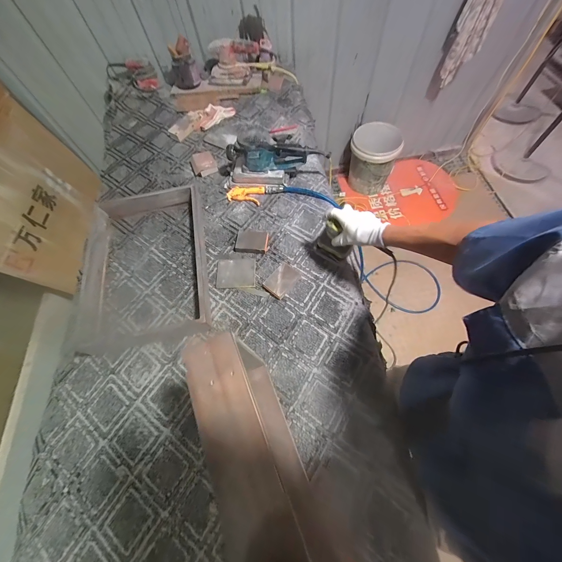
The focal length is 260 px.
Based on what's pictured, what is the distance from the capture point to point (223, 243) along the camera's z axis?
2.878ft

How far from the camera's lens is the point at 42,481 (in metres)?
0.602

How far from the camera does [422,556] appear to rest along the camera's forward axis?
0.522 metres

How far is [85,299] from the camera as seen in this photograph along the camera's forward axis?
72.3 cm

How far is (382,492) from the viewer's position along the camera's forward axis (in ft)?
1.864

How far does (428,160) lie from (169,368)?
88.80 inches

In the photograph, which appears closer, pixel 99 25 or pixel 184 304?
pixel 184 304

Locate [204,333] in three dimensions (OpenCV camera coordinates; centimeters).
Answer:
(-22.1, 15.2, 73.7)

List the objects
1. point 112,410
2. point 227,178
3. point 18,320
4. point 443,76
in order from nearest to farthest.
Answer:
point 112,410, point 227,178, point 443,76, point 18,320

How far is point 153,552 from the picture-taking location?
532mm

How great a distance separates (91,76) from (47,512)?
179.4 cm

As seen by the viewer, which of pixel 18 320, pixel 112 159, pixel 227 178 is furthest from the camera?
pixel 18 320

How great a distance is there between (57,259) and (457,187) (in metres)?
2.548

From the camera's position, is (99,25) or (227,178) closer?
(227,178)

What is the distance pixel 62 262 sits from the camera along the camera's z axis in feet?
4.426

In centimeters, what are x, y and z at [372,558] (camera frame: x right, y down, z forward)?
(18.8, 56.9, 52.5)

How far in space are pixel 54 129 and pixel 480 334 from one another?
6.933ft

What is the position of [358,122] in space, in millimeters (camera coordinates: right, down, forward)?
(540, -1098, 1772)

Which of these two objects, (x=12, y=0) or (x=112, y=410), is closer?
(x=112, y=410)

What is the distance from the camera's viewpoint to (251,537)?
0.911ft

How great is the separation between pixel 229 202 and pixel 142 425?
0.741 metres

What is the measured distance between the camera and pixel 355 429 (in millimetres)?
618

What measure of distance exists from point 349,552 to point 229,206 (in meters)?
0.991
